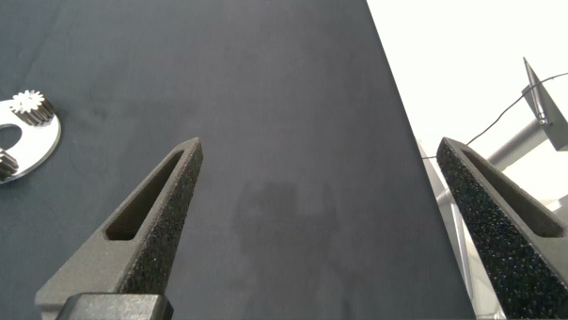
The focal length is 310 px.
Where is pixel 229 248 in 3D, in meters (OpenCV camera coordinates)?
(-0.065, 0.108, 0.372)

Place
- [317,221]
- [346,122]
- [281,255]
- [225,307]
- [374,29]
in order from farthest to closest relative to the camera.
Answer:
[374,29] → [346,122] → [317,221] → [281,255] → [225,307]

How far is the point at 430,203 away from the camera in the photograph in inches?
16.32

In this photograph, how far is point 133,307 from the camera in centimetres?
6.1

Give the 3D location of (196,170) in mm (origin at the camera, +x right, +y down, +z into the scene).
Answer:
(-34, 4, 120)

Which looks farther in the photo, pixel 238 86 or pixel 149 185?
pixel 238 86

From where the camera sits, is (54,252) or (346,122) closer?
(54,252)

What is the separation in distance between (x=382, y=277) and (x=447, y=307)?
0.080 m

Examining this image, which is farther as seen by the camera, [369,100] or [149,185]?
[369,100]

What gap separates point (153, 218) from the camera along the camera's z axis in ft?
0.275

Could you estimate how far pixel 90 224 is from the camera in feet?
1.238

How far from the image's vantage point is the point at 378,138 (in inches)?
18.29

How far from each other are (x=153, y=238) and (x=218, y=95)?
43.7 centimetres

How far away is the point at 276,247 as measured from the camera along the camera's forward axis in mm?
376

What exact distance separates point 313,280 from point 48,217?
1.089ft

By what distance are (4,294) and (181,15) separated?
0.505 metres

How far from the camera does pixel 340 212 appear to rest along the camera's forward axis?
1.320 ft

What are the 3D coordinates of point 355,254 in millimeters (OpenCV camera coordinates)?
(88, 117, 375)

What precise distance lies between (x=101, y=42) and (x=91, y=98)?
130 mm

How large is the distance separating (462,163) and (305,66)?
18.23 inches

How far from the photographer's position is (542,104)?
62.0cm

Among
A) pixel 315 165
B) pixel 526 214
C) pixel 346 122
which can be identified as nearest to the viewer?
pixel 526 214
